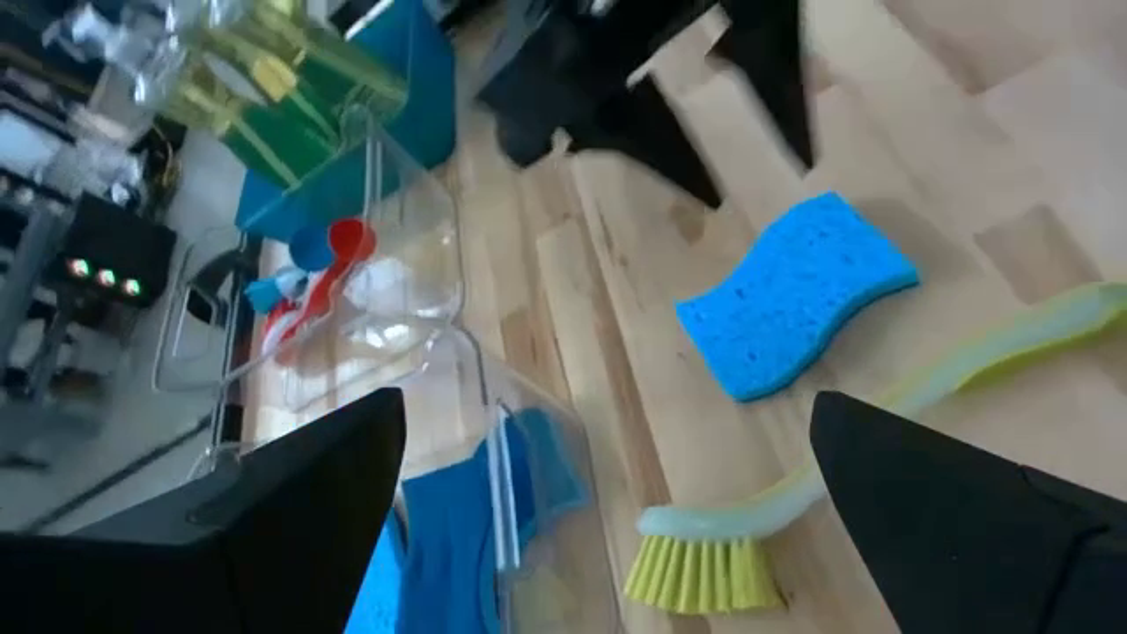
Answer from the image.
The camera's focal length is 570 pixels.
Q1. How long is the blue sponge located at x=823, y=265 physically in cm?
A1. 10.4 cm

